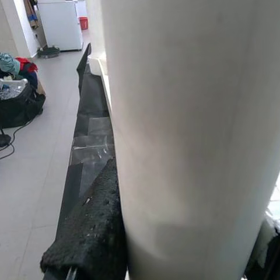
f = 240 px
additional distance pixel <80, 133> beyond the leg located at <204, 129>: 27.4 cm.
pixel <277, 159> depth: 5.4 cm.
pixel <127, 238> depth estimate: 6.5 cm.
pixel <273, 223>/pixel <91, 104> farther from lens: Pixel <91, 104>.
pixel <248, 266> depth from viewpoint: 6.7 cm.
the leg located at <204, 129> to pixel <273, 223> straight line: 3.2 cm.
